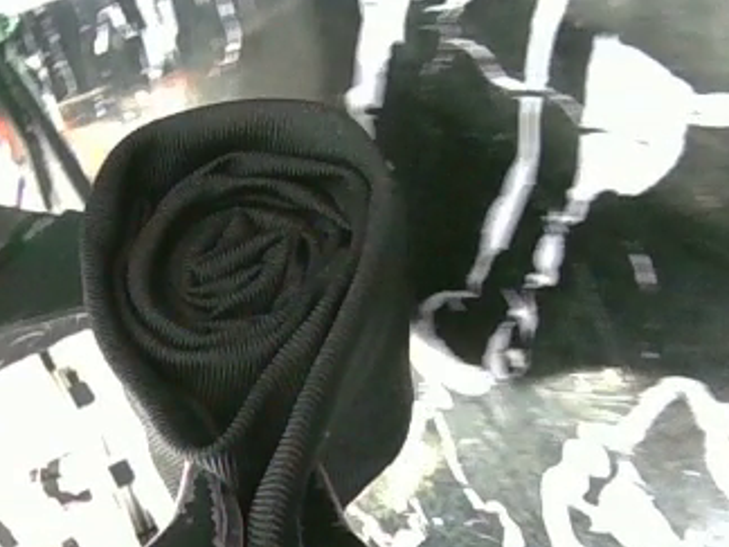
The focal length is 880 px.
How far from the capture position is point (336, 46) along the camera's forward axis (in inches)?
6.07

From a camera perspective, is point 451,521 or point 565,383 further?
point 451,521

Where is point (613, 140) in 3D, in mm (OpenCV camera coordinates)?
(28, -15, 106)

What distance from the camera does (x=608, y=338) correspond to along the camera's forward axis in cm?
12.2

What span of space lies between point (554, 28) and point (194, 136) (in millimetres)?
62

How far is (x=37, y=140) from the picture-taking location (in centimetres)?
52.0

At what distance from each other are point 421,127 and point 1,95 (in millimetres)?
473

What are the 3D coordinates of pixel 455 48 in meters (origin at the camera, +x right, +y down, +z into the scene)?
(0.012, -0.030, 0.125)

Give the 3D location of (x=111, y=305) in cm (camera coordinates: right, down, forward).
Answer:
(-3.8, 0.5, 12.9)

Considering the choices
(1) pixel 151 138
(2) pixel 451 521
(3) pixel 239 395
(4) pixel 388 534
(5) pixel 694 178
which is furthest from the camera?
(4) pixel 388 534

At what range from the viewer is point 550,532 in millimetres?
159

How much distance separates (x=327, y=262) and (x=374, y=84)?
0.036 metres

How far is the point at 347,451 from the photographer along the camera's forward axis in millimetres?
130

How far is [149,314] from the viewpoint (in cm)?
12.5

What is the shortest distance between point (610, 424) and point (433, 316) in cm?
4.4

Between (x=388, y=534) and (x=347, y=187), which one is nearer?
(x=347, y=187)

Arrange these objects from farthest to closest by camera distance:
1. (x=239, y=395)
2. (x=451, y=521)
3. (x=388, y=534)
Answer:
(x=388, y=534) > (x=451, y=521) > (x=239, y=395)

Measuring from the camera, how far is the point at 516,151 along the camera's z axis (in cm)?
12.3

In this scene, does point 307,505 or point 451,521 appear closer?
point 307,505

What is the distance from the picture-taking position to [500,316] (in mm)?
144

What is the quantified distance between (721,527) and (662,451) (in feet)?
0.039

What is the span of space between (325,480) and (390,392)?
0.90 inches

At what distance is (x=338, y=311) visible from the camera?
119 millimetres
